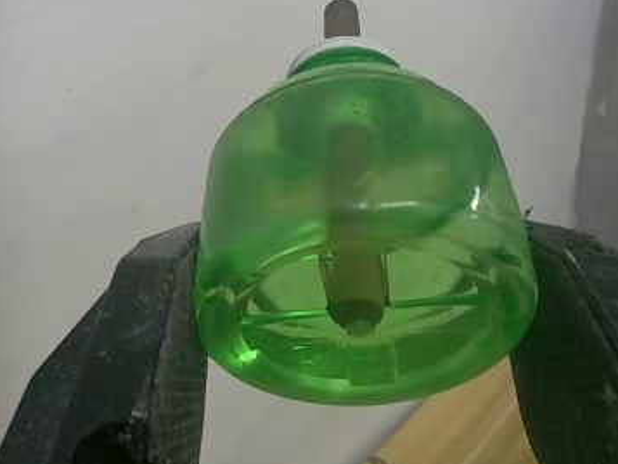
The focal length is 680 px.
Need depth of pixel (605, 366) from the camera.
approx. 2.7 in

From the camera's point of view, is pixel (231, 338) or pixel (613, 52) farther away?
pixel (613, 52)

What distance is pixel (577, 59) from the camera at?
approx. 24.0 in

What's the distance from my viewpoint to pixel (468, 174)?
approx. 3.2 in

